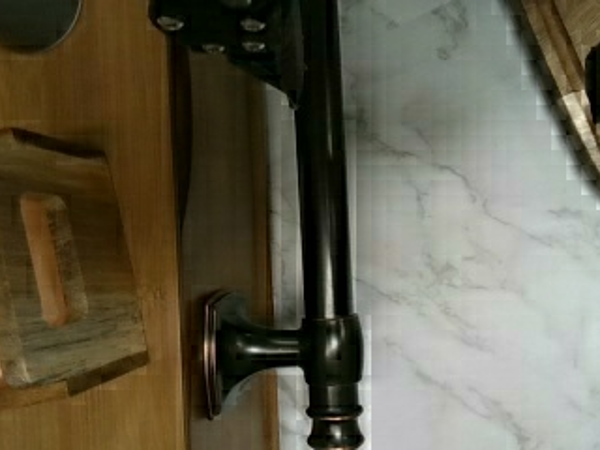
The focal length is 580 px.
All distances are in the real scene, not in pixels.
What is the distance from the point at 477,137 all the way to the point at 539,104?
0.118 feet

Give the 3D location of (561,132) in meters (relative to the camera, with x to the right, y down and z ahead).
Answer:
(0.137, -0.049, 0.298)

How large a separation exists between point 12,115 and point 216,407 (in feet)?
0.456

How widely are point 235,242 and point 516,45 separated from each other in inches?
7.13

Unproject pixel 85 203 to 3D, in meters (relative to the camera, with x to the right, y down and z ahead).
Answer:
(-0.072, -0.007, 0.197)

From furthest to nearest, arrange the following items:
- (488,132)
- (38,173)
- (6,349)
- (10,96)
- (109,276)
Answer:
1. (488,132)
2. (10,96)
3. (109,276)
4. (38,173)
5. (6,349)

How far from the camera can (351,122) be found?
0.325m

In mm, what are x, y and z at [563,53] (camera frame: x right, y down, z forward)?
(132, -86, 284)

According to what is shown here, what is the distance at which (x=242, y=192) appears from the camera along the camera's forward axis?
298mm

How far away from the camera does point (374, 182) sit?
1.054ft

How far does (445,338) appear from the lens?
1.022 feet

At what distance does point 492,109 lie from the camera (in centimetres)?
30.7

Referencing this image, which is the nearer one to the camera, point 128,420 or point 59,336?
point 59,336

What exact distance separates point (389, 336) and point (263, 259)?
81 millimetres

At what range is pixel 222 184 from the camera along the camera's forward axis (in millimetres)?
269

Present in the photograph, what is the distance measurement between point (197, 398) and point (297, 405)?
11.4cm

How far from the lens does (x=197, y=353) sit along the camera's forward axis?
0.757 feet

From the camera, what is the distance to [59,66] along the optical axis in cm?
22.2

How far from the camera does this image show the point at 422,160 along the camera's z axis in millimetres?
315

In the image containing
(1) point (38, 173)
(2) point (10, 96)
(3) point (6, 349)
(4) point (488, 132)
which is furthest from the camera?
(4) point (488, 132)

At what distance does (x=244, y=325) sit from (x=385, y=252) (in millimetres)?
102

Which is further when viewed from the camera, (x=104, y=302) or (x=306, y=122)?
(x=306, y=122)
